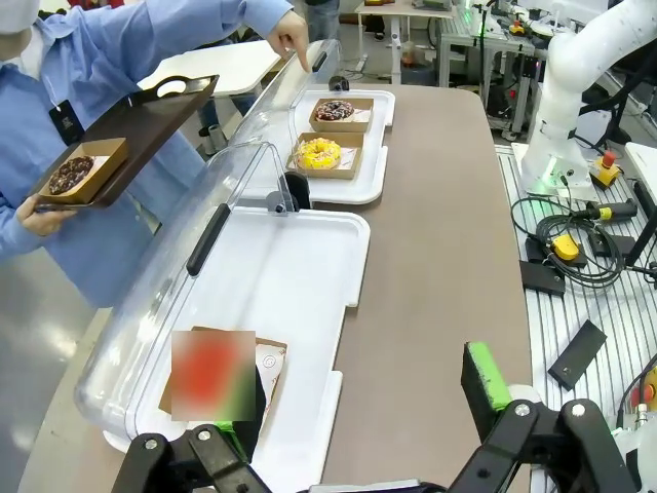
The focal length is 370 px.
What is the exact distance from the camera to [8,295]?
5.754 feet

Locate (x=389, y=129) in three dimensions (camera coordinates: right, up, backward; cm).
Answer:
(14.5, 28.6, -83.3)

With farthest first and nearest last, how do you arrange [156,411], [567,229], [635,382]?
[567,229] > [635,382] > [156,411]

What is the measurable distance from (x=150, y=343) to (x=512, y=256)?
540mm

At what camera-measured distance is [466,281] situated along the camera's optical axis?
21.32 inches

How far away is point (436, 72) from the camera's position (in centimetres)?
226.9

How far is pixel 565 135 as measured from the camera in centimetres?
76.3

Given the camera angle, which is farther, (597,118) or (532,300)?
(597,118)

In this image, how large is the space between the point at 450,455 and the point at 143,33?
0.774 meters

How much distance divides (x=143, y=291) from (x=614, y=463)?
0.398 metres

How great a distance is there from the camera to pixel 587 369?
54.8 cm

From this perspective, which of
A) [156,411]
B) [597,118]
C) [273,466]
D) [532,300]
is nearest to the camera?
[273,466]

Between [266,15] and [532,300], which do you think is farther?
[532,300]

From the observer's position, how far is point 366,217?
65.0 cm

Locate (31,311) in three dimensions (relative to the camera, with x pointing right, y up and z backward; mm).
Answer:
(-1722, -347, -1653)

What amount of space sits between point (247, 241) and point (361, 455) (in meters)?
0.389

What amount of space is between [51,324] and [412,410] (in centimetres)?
198.1

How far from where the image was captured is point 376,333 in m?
0.499

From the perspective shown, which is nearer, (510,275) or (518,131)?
(510,275)

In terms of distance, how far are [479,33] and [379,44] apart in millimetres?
1819

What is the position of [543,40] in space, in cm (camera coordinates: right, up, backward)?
(140.2, 137.2, -185.0)

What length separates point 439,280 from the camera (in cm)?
54.8

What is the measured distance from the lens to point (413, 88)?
98.3cm
